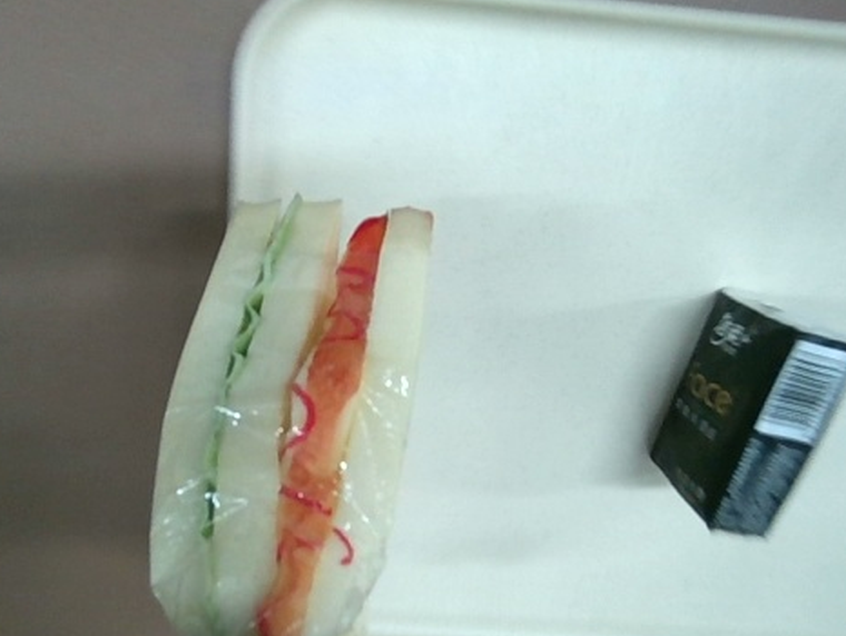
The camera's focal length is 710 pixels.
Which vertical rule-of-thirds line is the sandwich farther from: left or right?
right
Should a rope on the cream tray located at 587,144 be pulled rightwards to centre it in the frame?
no
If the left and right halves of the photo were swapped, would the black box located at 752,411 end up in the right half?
no
